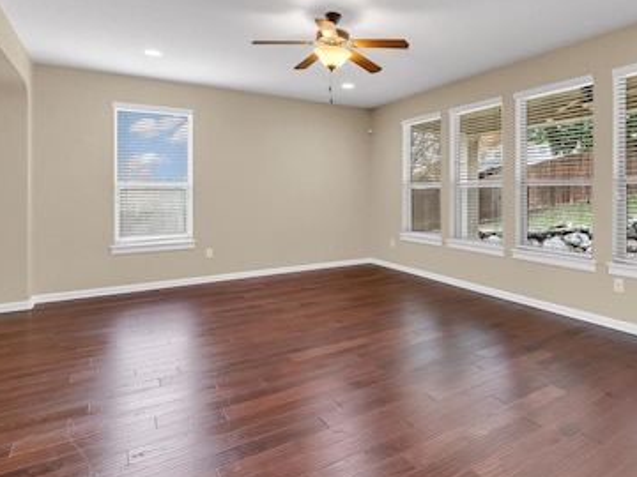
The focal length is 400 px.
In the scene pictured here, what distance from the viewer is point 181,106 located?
212 inches

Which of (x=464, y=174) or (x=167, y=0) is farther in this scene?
(x=464, y=174)

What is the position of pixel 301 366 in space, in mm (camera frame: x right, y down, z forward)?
(-68, 885, 3011)

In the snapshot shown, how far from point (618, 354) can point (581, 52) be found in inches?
106

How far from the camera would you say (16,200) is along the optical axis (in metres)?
4.62

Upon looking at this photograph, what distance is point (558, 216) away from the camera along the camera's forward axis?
3.82 meters

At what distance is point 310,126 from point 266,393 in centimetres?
442

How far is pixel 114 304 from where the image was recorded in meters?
4.90

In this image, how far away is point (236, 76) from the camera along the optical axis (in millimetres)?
4943

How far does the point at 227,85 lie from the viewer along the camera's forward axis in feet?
17.7

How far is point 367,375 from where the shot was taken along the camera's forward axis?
278 centimetres

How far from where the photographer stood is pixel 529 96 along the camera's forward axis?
3820mm

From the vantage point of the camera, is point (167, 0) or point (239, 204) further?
point (239, 204)

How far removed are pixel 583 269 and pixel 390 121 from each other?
368 cm

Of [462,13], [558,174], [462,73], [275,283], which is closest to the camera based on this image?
[462,13]

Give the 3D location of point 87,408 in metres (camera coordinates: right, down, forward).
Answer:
(-1.26, 0.94, 2.67)

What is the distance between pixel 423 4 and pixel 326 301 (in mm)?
3159

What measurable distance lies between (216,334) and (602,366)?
3066 mm

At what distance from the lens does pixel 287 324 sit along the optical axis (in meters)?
3.95

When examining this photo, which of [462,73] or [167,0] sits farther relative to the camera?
[462,73]

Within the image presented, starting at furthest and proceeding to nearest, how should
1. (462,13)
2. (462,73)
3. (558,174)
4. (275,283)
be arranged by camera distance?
(275,283), (462,73), (558,174), (462,13)

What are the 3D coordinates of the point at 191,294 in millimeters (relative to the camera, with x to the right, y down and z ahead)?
(-1416, 614, 5213)

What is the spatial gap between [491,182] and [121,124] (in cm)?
458
